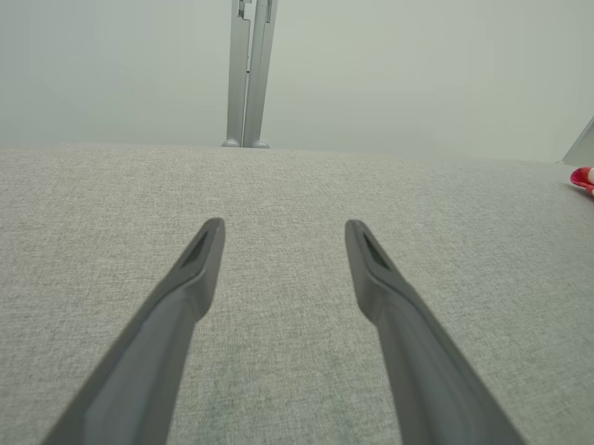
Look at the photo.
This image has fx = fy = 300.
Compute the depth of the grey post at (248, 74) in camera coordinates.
56.2 cm from the camera.
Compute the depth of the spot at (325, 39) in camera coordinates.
55.7 cm from the camera.
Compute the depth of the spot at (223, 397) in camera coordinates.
13.0 cm from the camera.
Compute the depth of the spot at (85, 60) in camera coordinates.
47.6 cm from the camera.
